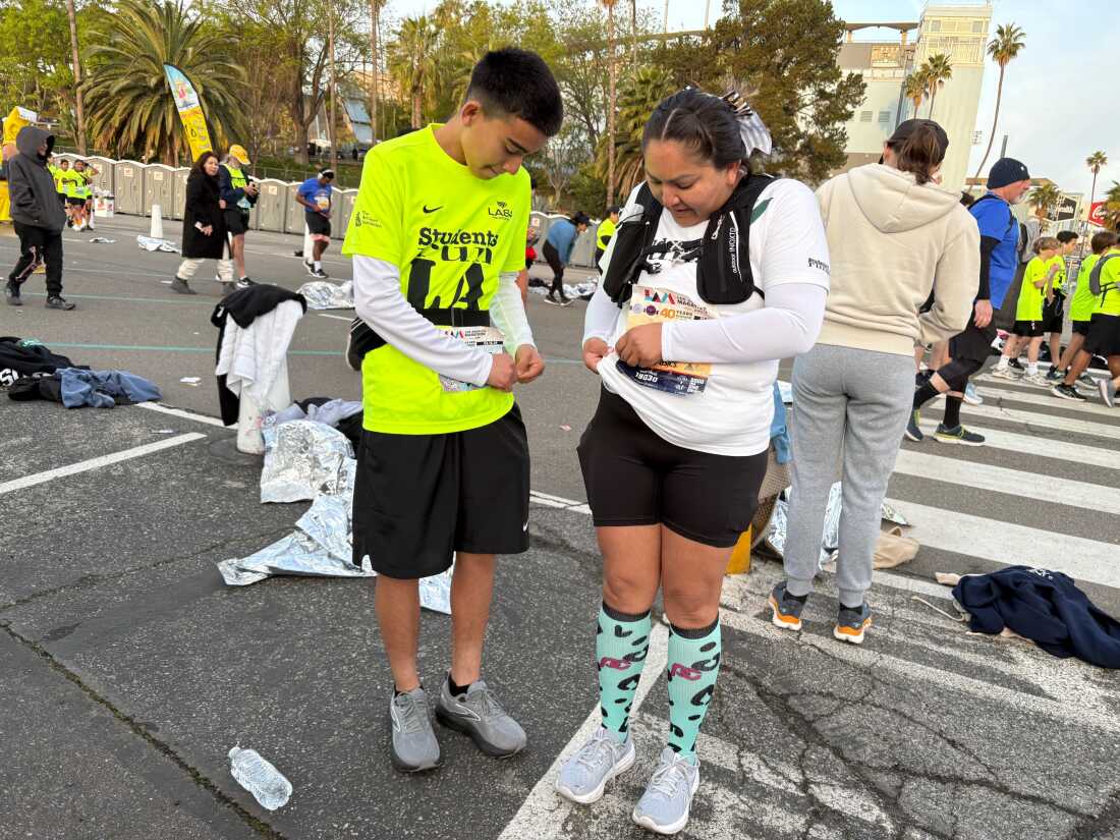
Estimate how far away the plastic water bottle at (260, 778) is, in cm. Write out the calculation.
Edge pixels: (231, 748), (286, 805)
Actual size ~ 22.4 cm
Apparent size = sqrt((286 - 231)**2 + (805 - 748)**2) = 79 px
Focal length ~ 820 px
Distance from the camera = focal length * actual size / apparent size = 820 * 22.4 / 79 = 232.5 cm
